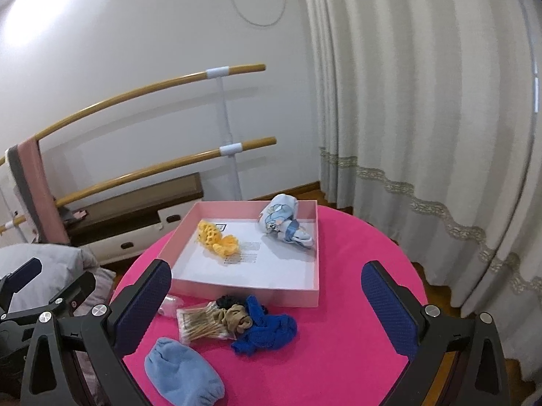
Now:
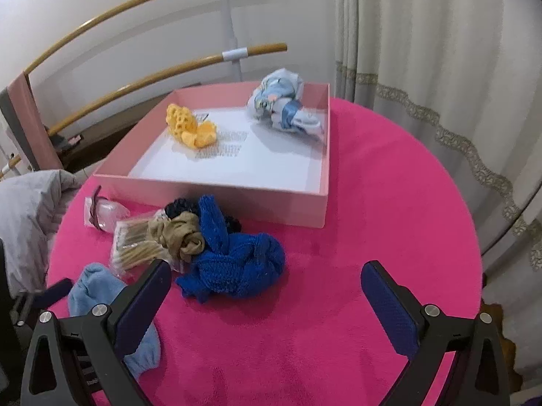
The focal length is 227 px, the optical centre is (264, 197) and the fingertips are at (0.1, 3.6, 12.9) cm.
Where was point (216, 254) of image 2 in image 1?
[260, 327]
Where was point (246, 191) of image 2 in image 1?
[271, 291]
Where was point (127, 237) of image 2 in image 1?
[191, 320]
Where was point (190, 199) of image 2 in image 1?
[234, 296]
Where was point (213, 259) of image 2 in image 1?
[258, 330]
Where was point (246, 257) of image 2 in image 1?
[277, 327]
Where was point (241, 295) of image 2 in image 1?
[274, 347]
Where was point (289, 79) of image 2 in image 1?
[289, 204]
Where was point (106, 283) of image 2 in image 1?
[178, 351]
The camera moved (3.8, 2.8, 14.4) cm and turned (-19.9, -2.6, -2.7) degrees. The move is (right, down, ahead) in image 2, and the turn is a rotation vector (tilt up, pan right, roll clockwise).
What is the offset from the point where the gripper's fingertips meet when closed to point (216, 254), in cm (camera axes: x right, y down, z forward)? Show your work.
Match in image 1: (260, 327)
Lens distortion: noticeable, but triangulation still works here
Without the rotation = (260, 327) rotated by (19.9, 2.6, 2.7) degrees = (267, 237)
Parallax in x = 267 - 216 = 51 px
Pixels from centre = 267 - 264 = 3 px
Depth = (focal length * move right - pixels from centre * move ahead) / parallax = (227 * 3.8 - 3 * 14.4) / 51 = (862.6 - 43.2) / 51 = 819.4 / 51 = 16.1 cm
Right of the camera: about -3.6 cm
Down from the camera: about 4.2 cm
From the fingertips = (right, down, depth) - fingertips = (-3.6, 4.2, 16.1) - (0.1, 3.6, 12.9) = (-3.7, 0.6, 3.2) cm
Would the fingertips close on that exact spot? no
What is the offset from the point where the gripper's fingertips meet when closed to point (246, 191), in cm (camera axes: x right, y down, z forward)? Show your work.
Match in image 1: (271, 291)
Lens distortion: small
Without the rotation = (271, 291) rotated by (19.9, 2.6, 2.7) degrees = (278, 208)
Parallax in x = 278 - 246 = 32 px
Pixels from centre = 278 - 264 = 14 px
Depth = (focal length * move right - pixels from centre * move ahead) / parallax = (227 * 3.8 - 14 * 14.4) / 32 = (862.6 - 201.6) / 32 = 661 / 32 = 20.7 cm
Right of the camera = (x - centre x) * depth / focal length = (246 - 264) * 20.7 / 227 = -1.6 cm
Down from the camera = (y - centre y) * depth / focal length = (191 - 197) * 20.7 / 227 = -0.5 cm
From the fingertips = (right, down, depth) - fingertips = (-1.6, -0.5, 20.7) - (0.1, 3.6, 12.9) = (-1.7, -4.1, 7.8) cm
Would the fingertips close on that exact spot? no
